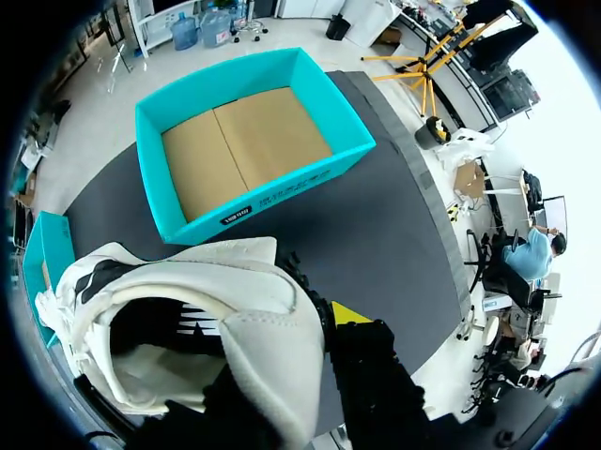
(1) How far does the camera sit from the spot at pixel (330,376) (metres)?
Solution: 0.389 m
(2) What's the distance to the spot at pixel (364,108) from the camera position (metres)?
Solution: 0.489 m
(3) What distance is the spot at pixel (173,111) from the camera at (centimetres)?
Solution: 28.4 cm
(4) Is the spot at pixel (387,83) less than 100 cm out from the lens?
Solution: No
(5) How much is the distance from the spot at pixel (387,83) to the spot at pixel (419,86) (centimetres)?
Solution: 62.4 cm
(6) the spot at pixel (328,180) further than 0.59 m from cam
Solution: No
